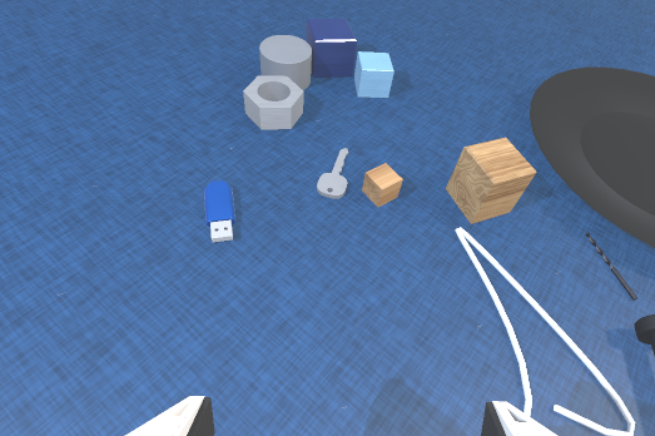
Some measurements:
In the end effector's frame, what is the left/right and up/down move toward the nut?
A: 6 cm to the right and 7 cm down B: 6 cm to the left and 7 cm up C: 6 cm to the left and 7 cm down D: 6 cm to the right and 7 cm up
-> B
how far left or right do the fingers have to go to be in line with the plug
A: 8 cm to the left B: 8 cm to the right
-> A
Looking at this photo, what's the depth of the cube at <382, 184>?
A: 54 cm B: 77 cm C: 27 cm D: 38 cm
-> C
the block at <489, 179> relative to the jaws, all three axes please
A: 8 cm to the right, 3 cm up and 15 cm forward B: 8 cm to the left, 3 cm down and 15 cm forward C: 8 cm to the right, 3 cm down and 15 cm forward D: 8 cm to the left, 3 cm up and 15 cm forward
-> A
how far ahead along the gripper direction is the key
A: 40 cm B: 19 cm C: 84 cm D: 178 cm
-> B
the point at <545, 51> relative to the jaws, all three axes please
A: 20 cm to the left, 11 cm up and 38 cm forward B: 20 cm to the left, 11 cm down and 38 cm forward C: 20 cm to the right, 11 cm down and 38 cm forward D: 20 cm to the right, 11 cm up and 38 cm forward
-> D
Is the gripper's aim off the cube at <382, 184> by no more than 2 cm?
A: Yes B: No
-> B
